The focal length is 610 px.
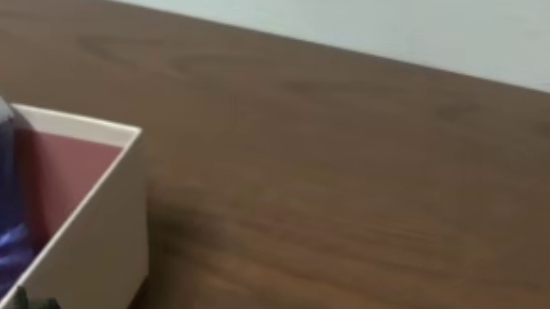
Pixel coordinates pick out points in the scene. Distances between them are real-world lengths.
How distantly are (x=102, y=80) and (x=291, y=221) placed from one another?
0.736 feet

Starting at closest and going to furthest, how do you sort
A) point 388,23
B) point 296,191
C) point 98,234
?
point 98,234, point 296,191, point 388,23

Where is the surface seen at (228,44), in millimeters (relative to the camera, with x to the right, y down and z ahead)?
(-42, -107, 600)

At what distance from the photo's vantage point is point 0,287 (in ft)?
1.016

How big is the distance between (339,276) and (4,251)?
0.553 ft

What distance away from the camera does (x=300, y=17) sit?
0.610m

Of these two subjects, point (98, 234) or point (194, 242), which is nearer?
point (98, 234)

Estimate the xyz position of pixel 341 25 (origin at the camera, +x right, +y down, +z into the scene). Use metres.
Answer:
(0.067, -0.128, 0.599)

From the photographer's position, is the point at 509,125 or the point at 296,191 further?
the point at 509,125

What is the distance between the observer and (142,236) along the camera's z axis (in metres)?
0.321

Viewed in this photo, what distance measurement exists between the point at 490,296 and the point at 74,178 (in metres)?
0.232

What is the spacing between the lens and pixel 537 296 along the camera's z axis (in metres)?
0.344

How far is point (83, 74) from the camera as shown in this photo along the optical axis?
20.80 inches

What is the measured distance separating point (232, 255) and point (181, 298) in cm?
4.1

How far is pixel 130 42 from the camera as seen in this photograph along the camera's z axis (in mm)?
586

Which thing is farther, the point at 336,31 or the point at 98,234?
the point at 336,31

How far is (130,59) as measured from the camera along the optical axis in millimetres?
559

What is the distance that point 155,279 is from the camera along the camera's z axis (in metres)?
0.342

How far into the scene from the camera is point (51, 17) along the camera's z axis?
619 mm

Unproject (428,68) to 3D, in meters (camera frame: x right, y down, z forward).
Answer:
(0.154, -0.086, 0.594)

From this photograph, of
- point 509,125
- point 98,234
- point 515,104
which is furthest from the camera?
point 515,104

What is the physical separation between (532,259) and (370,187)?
11.8cm

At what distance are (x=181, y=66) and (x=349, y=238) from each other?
0.825 ft
